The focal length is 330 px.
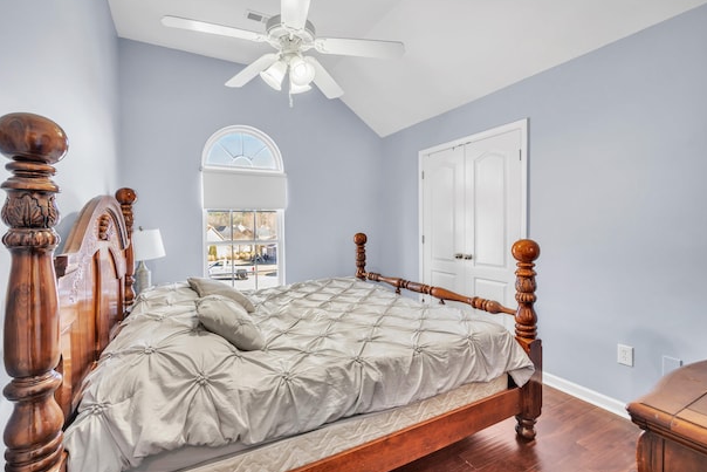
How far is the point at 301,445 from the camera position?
49.7 inches

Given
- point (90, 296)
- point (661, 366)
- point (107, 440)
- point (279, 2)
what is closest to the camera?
point (107, 440)

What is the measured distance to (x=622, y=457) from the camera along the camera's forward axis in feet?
6.02

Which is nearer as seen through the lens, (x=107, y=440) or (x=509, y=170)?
(x=107, y=440)

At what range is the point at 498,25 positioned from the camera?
2542mm

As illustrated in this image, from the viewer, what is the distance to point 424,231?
13.0ft

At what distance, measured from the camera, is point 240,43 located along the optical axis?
10.6 ft

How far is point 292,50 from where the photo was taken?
79.4 inches

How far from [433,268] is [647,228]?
2.05 meters

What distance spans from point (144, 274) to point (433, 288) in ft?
8.07

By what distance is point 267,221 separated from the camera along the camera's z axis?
3942 mm

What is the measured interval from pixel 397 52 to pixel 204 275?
2.85m

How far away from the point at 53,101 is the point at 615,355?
11.5 feet

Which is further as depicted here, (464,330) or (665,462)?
(464,330)

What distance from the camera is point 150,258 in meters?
2.70

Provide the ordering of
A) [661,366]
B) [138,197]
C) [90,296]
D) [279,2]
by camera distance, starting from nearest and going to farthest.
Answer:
[90,296]
[661,366]
[279,2]
[138,197]

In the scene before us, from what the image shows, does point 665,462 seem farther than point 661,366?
No

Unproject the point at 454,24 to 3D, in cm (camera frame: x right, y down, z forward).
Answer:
(83, -175, 268)

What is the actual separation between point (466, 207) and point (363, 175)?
158 cm

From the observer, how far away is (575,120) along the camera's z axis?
8.19 ft

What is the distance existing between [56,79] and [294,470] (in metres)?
1.89

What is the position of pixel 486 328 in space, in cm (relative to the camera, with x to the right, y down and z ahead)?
(71, 50, 177)

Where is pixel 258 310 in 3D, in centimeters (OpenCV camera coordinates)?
(-64, 50, 220)
